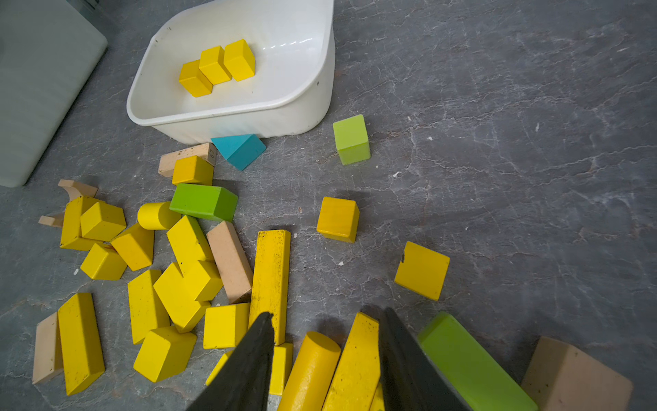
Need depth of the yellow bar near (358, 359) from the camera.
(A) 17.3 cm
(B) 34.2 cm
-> (A)
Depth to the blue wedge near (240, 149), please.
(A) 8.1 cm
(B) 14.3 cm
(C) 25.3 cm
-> (C)
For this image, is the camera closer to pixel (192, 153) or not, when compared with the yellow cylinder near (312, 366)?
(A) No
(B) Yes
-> (A)
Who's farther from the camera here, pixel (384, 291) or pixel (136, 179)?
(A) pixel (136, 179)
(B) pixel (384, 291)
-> (A)
